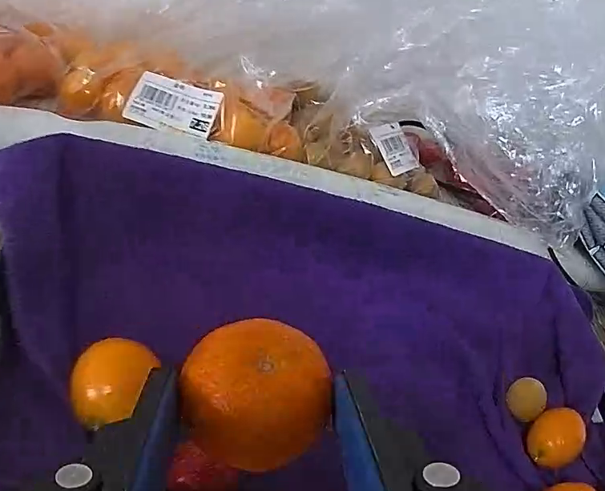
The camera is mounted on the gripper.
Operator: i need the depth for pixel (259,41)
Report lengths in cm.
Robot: 32.6 cm
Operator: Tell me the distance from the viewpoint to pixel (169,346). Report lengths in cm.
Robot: 18.4 cm
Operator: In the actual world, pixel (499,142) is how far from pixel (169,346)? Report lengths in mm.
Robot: 295 mm
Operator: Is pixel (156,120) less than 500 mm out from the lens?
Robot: yep
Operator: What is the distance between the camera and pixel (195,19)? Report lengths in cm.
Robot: 30.8 cm
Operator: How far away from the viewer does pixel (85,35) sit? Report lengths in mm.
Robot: 289 mm
